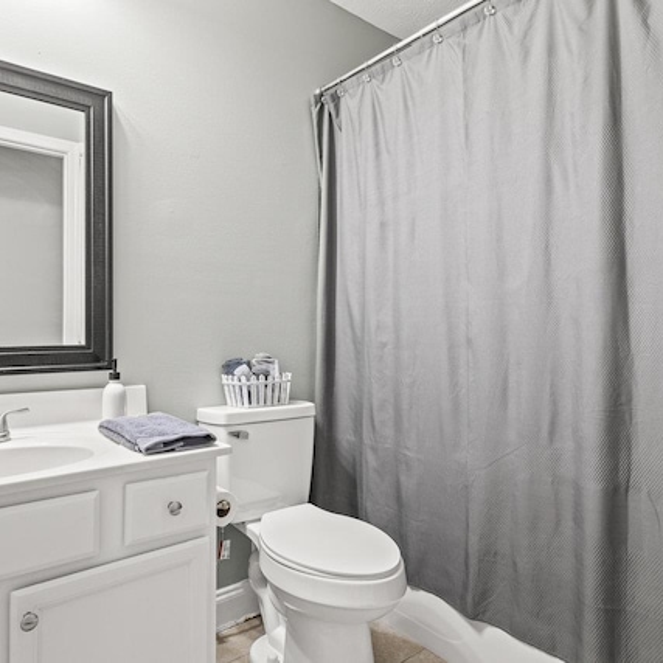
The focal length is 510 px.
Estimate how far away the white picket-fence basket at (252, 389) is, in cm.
182.2
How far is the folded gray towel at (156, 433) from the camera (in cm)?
130.0
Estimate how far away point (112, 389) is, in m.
1.559
